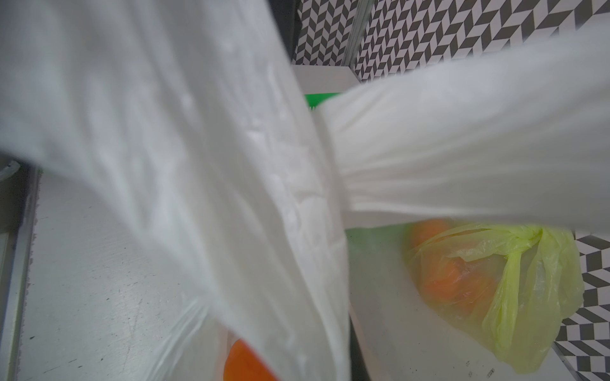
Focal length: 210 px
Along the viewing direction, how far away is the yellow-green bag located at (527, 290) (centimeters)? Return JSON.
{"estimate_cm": 24.9}

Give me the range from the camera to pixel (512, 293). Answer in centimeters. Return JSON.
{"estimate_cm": 25.3}

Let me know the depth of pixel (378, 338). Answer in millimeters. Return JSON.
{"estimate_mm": 333}

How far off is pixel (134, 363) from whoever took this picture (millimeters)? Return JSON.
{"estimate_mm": 248}

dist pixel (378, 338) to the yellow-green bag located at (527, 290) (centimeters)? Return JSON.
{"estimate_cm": 20.3}

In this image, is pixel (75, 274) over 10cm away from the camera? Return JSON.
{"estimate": true}

